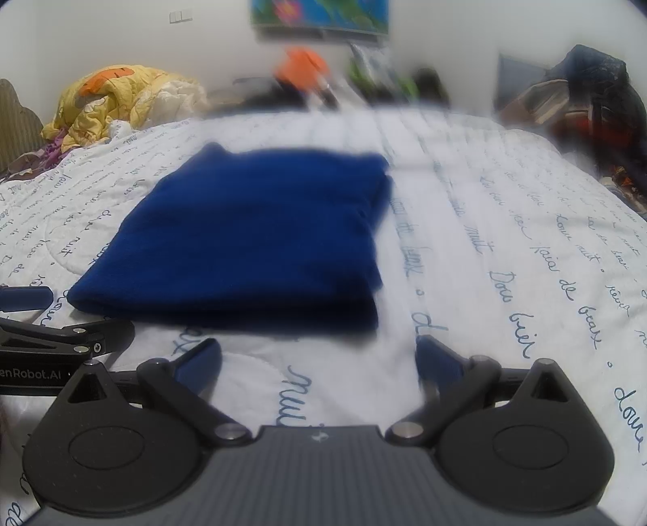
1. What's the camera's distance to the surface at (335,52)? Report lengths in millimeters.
2039 mm
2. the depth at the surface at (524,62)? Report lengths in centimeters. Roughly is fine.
144 cm
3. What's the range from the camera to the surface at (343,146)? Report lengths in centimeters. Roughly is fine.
46 cm
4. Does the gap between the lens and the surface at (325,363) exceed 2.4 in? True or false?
true
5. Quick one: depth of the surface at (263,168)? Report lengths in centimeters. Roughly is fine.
28 cm
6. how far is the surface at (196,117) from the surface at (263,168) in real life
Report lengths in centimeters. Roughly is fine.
68 cm
